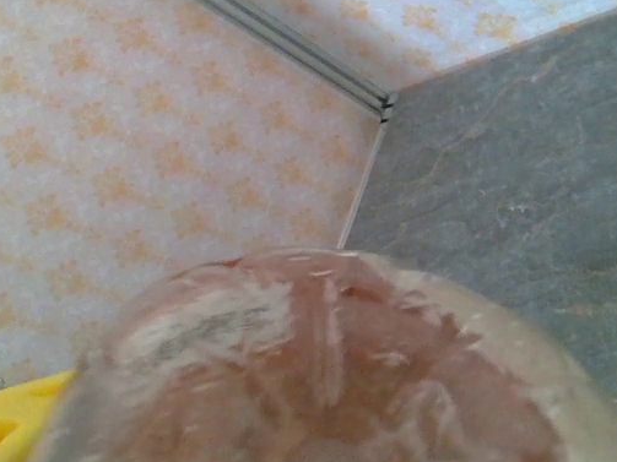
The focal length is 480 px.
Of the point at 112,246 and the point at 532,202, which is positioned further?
the point at 112,246

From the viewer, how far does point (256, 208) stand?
77.7 centimetres

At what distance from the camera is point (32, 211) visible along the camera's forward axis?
24.52 inches

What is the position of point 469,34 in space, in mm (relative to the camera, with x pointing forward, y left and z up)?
(620, -210, 256)

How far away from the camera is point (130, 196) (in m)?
0.683

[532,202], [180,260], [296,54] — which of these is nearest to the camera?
[532,202]

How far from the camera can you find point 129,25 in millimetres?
668

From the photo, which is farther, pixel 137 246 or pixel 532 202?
pixel 137 246

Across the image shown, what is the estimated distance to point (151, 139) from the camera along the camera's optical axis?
0.693 metres

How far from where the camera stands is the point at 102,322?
673 millimetres

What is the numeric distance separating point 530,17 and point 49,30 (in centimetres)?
61.3

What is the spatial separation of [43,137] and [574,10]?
666 millimetres

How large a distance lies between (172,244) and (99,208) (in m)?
0.116

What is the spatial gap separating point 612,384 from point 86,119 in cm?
66.2

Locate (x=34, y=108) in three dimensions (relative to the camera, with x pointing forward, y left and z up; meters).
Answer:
(0.617, 0.368, 0.164)

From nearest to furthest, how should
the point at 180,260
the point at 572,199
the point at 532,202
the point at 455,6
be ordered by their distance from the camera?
the point at 572,199, the point at 532,202, the point at 455,6, the point at 180,260

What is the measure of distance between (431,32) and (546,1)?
0.154 m

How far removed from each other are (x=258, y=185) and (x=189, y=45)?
0.241 m

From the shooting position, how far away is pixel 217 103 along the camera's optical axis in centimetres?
73.7

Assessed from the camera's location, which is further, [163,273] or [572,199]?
[163,273]

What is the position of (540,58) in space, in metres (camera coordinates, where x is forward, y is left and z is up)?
(0.552, -0.267, 0.200)

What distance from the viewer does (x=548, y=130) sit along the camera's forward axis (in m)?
0.502

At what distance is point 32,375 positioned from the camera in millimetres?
632
